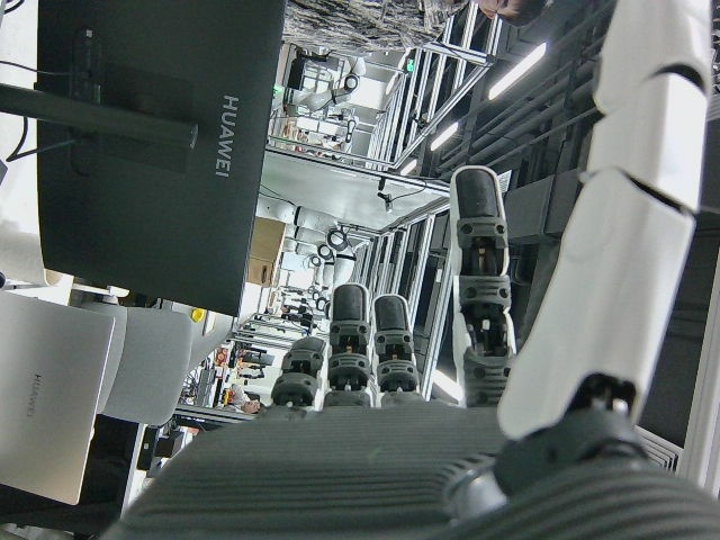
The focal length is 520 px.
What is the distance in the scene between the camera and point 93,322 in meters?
0.847

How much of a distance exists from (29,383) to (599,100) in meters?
0.967

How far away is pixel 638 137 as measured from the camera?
0.095 m

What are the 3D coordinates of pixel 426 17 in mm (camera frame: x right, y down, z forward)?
(190, -746, 1516)

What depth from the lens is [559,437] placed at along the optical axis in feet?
0.293

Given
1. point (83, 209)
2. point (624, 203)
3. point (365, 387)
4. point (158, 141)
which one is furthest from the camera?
point (83, 209)

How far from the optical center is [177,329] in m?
2.180

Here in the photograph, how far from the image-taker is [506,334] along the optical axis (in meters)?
0.188

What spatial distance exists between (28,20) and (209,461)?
828 mm

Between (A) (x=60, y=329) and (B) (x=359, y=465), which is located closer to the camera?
(B) (x=359, y=465)

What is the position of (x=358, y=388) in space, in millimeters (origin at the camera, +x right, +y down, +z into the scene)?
(-1, 48, 218)

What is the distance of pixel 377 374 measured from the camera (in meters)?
0.228

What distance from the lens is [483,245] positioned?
7.66 inches

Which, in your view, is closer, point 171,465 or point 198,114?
point 171,465

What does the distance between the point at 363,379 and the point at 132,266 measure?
0.657 m

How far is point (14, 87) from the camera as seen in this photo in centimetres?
60.1

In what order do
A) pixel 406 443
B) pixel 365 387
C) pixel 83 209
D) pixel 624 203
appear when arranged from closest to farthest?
pixel 624 203 < pixel 406 443 < pixel 365 387 < pixel 83 209

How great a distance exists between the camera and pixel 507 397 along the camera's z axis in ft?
0.346

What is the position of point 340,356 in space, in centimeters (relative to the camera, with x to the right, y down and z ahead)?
(-0.9, 3.6, 22.7)

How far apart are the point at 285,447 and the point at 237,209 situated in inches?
25.22

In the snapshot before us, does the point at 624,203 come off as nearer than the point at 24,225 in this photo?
Yes

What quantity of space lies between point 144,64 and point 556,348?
71.4 cm

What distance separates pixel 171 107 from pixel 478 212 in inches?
23.61
